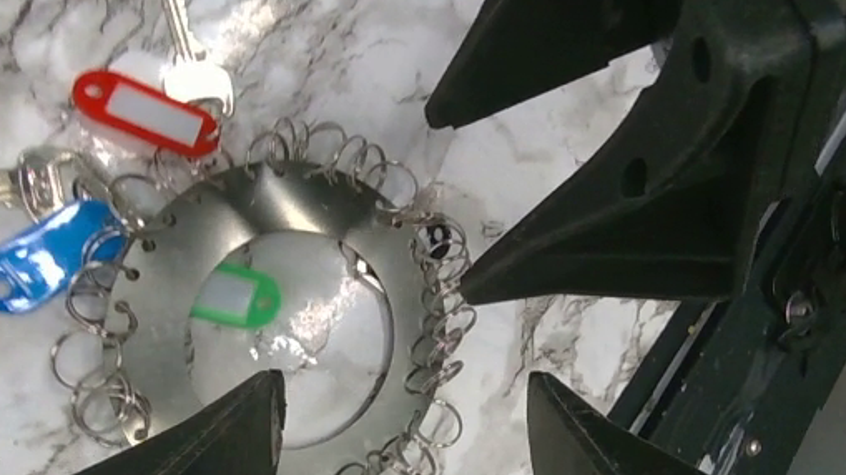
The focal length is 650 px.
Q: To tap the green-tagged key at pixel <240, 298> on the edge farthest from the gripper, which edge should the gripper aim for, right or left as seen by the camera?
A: left
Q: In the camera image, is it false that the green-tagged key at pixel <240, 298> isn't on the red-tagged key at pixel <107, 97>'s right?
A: yes
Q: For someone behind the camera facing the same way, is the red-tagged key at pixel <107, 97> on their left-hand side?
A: yes
